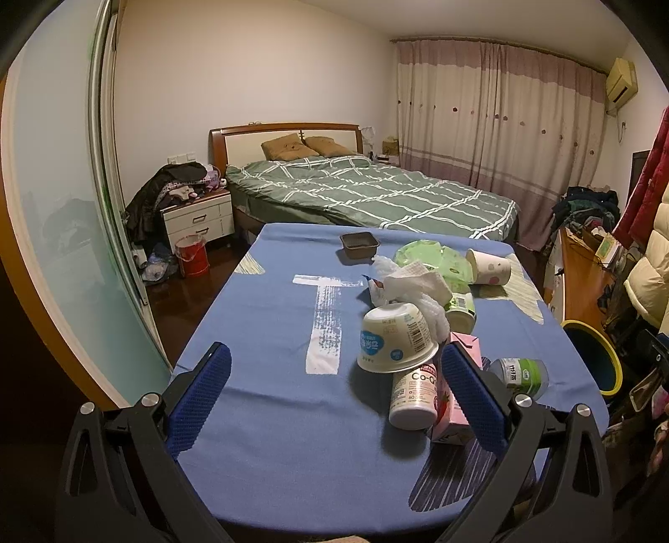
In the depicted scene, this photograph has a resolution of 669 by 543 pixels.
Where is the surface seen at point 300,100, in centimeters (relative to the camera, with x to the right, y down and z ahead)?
(-33.9, -187.0, 227.8)

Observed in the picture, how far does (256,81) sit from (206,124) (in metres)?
0.663

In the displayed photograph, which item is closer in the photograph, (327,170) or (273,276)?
(273,276)

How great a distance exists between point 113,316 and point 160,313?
3.332 feet

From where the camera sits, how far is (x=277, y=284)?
0.427 metres

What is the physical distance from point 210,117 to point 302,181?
3.639 ft

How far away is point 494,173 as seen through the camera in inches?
96.68

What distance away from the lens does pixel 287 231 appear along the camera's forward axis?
575 millimetres

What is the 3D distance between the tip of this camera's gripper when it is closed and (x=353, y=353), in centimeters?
19.2

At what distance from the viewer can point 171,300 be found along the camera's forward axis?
149.2 centimetres

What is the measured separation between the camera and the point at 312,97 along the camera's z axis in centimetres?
235.0

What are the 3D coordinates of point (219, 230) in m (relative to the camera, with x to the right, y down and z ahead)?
(-0.912, -0.364, 1.930)

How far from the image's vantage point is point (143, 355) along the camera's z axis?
27.35 inches

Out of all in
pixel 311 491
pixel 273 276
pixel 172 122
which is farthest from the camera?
pixel 172 122

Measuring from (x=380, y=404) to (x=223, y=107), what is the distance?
2.511 m

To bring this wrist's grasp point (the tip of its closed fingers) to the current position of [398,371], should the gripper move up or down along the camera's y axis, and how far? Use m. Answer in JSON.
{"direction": "down", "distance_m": 0.060}

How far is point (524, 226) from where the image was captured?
234.8cm

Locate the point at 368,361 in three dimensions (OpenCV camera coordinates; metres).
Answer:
(0.039, 0.091, 0.259)

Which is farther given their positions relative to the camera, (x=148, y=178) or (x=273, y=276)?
(x=148, y=178)

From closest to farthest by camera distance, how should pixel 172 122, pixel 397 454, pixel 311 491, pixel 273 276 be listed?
pixel 311 491 → pixel 397 454 → pixel 273 276 → pixel 172 122

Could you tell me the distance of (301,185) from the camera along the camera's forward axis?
1717 mm

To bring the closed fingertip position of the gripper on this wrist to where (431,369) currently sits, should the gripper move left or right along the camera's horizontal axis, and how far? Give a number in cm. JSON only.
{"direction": "right", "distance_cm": 10.2}

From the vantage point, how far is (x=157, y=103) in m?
1.397

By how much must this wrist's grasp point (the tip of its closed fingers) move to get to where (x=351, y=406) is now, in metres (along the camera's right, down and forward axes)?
(0.021, 0.103, 0.116)

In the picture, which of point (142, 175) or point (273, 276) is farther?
point (142, 175)

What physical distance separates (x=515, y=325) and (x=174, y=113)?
2499 millimetres

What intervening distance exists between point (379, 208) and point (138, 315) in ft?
4.117
